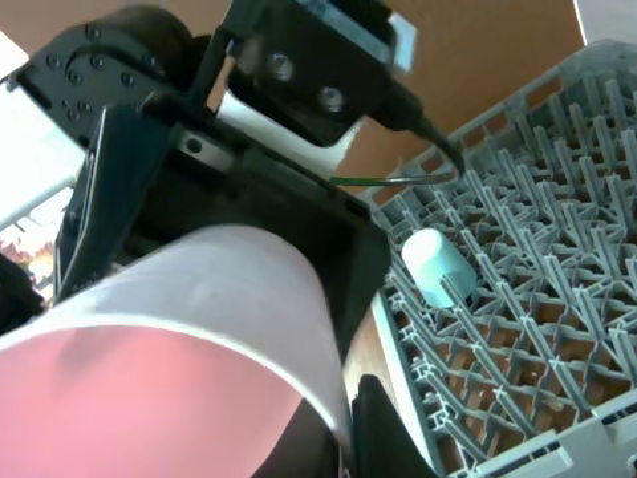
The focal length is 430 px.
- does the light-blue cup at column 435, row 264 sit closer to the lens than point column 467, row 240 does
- yes
